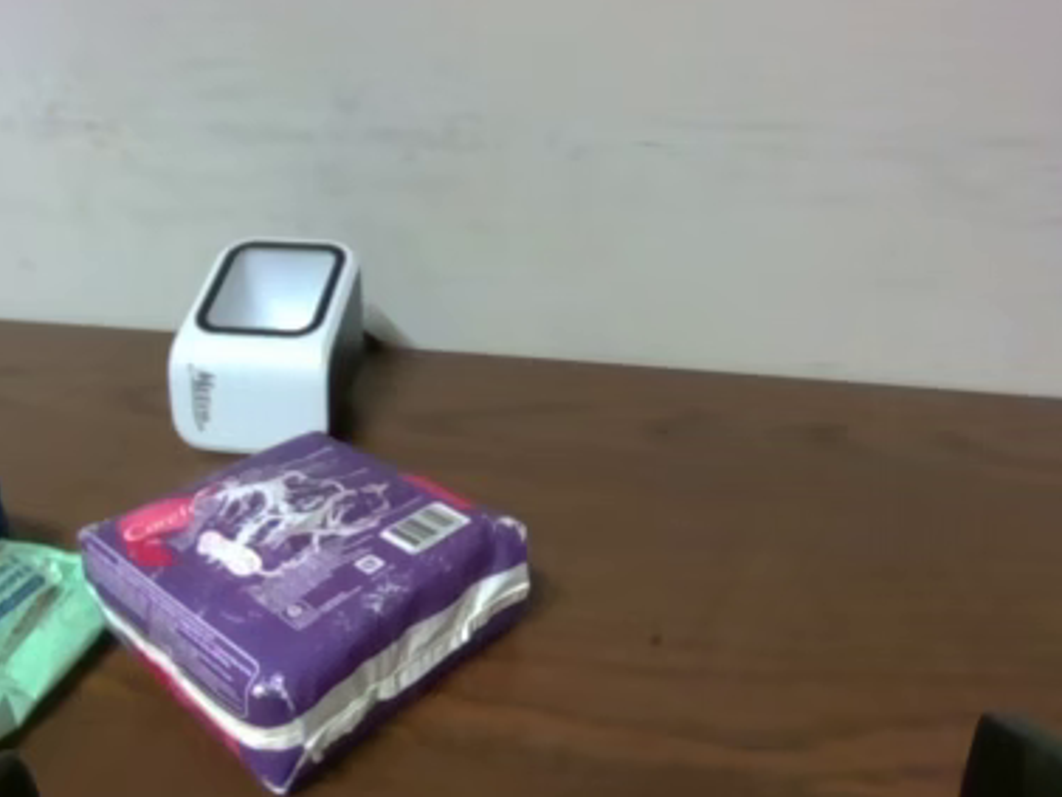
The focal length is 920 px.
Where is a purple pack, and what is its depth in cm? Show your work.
Pixel: (302, 584)
Opposite edges: (164, 677), (424, 479)
Size in the image = √((424 - 164)² + (677 - 479)²) = 327 px
True size ≈ 11.8 cm
Depth = focal length · true size / size in the image = 920 · 11.8 / 327 = 33.2 cm
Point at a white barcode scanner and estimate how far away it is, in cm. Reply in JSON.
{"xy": [266, 356], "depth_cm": 46.8}
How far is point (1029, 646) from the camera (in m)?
0.37
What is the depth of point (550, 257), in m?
0.58
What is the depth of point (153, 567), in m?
0.32
